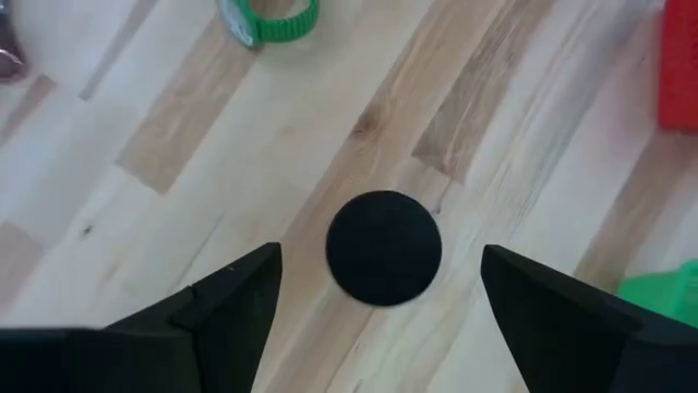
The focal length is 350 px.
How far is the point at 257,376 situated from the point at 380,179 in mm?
154

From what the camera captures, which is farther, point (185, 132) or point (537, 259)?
point (185, 132)

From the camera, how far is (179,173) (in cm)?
25.0

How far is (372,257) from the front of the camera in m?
0.14

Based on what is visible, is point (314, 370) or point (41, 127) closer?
point (314, 370)

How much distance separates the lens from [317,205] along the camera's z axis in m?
0.24

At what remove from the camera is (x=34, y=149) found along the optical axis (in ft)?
0.84

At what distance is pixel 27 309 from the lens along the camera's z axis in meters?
0.24

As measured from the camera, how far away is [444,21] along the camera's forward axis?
0.831ft

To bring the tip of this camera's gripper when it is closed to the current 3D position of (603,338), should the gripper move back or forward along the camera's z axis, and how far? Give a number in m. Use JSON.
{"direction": "back", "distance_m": 0.048}

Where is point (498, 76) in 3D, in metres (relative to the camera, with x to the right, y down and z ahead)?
(0.104, -0.085, 0.247)

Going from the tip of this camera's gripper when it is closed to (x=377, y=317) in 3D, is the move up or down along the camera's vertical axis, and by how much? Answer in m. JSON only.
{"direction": "down", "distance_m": 0.060}

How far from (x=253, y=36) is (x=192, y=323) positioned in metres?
0.22

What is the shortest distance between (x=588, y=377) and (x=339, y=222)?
0.09m

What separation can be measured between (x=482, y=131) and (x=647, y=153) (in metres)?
0.11

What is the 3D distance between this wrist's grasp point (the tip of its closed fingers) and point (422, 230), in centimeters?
3.6

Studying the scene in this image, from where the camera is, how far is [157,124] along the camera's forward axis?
25.5cm

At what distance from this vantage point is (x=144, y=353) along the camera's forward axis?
0.05 m

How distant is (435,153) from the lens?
24.3cm

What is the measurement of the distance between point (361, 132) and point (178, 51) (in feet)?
0.49

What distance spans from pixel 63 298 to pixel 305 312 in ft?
0.56

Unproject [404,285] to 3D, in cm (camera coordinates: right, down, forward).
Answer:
(2.1, 3.4, 13.6)

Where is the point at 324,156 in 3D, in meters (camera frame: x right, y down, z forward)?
(-0.018, -0.029, 0.247)

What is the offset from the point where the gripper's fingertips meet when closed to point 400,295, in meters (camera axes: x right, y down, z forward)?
(0.009, 0.019, 0.027)
